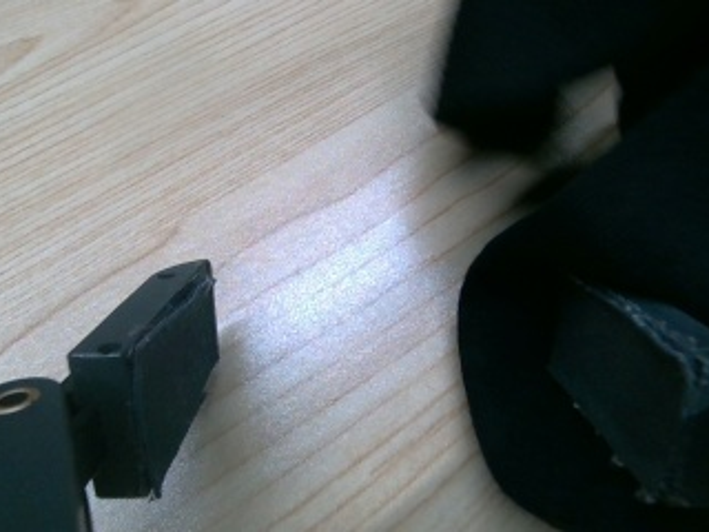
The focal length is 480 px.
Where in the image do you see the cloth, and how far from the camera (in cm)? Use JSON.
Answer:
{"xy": [685, 222], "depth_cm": 7.3}

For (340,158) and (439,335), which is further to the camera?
(340,158)

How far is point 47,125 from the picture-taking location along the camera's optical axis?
0.438 ft

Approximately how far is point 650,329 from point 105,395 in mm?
75

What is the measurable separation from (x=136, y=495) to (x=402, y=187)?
0.301 feet

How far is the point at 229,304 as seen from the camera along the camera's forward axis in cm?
10.9

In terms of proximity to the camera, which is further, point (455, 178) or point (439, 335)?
point (455, 178)

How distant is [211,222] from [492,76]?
0.239 ft

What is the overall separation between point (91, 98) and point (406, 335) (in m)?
0.115

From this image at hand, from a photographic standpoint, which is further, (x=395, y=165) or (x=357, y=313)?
(x=395, y=165)

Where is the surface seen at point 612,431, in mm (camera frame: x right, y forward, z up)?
(39, 74, -25)

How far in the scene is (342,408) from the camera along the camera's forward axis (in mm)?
98

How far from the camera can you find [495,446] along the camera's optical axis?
0.281 ft

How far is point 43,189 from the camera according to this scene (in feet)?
0.402

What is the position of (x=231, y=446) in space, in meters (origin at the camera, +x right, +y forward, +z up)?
(-0.024, 0.094, -0.036)

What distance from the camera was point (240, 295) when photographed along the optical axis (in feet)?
0.360

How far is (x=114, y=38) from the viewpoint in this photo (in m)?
0.153

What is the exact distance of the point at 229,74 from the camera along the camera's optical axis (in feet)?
0.479
